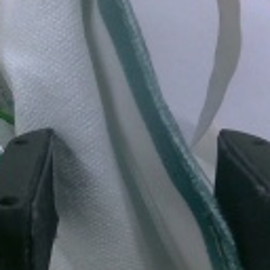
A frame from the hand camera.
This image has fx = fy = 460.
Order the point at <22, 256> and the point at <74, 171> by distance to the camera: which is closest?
That would be the point at <22, 256>.

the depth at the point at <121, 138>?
It's roughly 10.1 cm from the lens.

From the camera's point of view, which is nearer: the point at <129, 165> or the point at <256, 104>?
Closer: the point at <129, 165>

